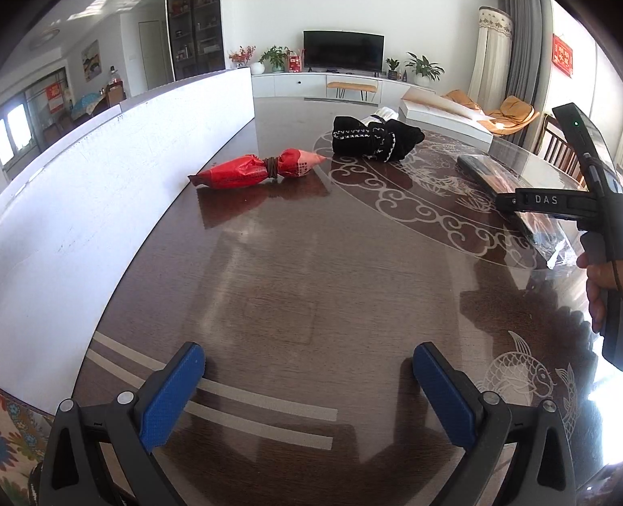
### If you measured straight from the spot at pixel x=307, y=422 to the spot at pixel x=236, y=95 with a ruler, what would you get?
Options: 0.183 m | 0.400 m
0.400 m

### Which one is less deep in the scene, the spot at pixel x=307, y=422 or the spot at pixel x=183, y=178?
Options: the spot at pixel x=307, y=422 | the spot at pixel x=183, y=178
the spot at pixel x=307, y=422

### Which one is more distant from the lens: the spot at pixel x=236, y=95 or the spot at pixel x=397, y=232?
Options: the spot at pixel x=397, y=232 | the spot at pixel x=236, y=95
the spot at pixel x=236, y=95

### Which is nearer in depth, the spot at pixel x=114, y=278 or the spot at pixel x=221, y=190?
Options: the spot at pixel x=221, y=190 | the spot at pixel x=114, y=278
the spot at pixel x=114, y=278

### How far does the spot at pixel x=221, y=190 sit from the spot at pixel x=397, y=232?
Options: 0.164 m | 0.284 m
0.164 m

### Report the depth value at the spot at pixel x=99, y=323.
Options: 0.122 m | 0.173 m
0.122 m

